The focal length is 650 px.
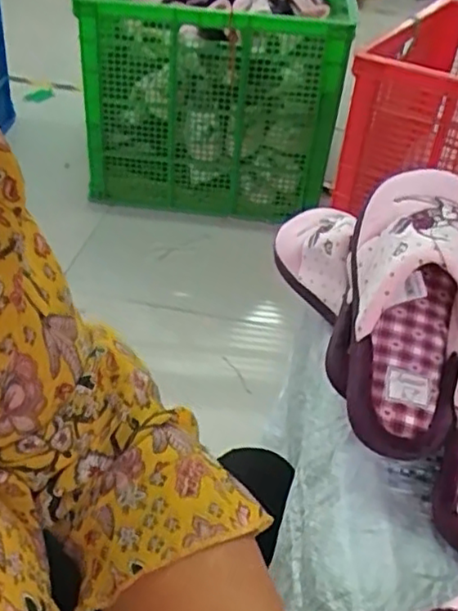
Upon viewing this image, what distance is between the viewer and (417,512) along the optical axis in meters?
0.46

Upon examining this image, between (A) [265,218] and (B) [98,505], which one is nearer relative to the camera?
(B) [98,505]

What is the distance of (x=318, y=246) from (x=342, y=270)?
3.7 cm

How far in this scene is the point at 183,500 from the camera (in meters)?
0.31

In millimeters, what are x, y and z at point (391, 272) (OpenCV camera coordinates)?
(116, -23, 466)

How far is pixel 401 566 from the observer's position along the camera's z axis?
425 mm

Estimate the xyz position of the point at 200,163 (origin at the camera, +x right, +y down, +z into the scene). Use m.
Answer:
(-0.070, -0.352, 1.612)

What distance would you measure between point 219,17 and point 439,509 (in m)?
1.19

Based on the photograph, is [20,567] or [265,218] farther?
[265,218]

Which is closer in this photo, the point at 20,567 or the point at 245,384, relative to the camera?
the point at 20,567

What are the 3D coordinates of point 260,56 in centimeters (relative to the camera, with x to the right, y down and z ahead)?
(6.9, -54.5, 142.7)

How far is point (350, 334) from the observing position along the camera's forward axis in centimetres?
49.8

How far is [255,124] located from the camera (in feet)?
5.08

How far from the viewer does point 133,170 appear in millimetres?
1630

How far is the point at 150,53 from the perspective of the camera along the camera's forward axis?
57.05 inches

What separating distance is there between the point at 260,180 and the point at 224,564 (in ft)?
4.62

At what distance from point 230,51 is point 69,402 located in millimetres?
1242

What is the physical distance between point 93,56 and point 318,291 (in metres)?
1.07

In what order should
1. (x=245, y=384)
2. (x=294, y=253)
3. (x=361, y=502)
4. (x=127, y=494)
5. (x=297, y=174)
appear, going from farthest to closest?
(x=297, y=174)
(x=245, y=384)
(x=294, y=253)
(x=361, y=502)
(x=127, y=494)

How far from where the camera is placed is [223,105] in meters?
1.50

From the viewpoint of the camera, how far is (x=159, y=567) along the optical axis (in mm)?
293

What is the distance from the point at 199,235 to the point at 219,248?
6.9 centimetres

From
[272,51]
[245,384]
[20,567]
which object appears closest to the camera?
[20,567]
